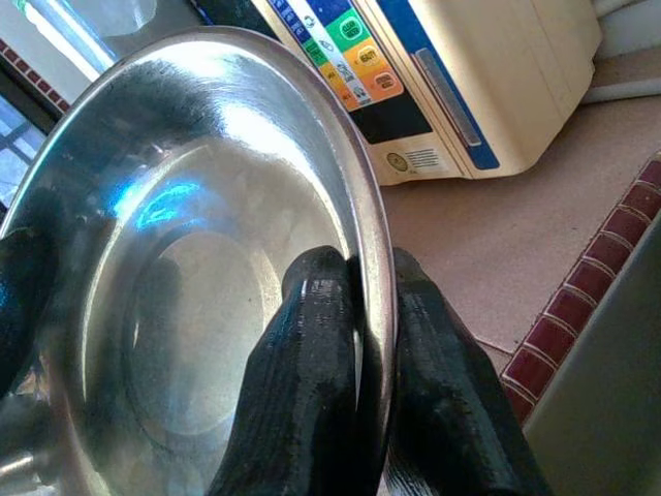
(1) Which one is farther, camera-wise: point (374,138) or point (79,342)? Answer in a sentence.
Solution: It's point (374,138).
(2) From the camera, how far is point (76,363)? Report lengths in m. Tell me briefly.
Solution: Looks like 0.169 metres.
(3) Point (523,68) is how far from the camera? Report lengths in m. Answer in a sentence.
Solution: The depth is 0.240 metres.
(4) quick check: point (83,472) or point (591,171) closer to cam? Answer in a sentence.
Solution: Point (83,472) is in front.
